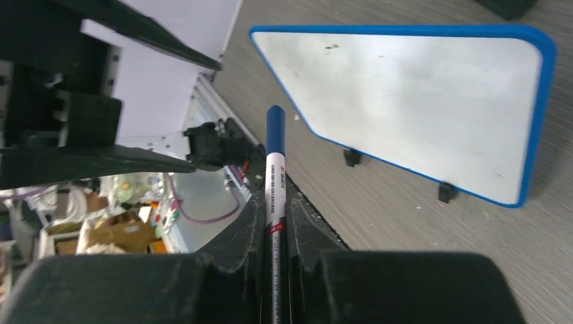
distance from camera to the surface at x=418, y=164 (cm): 34.6
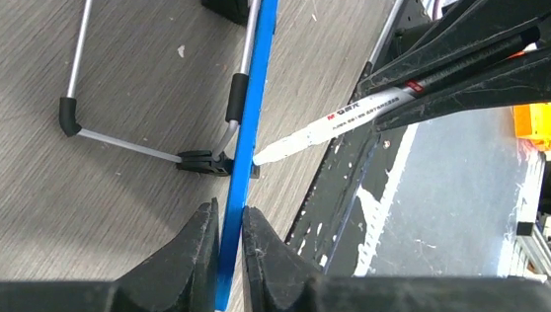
distance from camera to the surface at x=18, y=225 (cm): 25.5
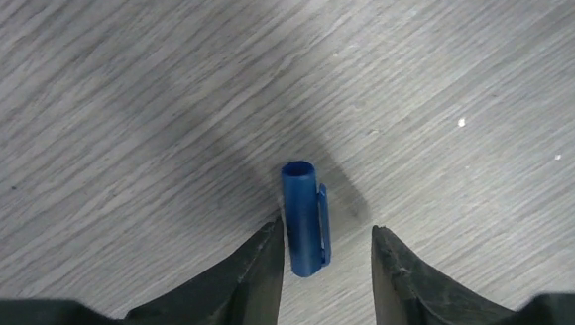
distance from camera to the surface at x=162, y=70 (cm): 12.4
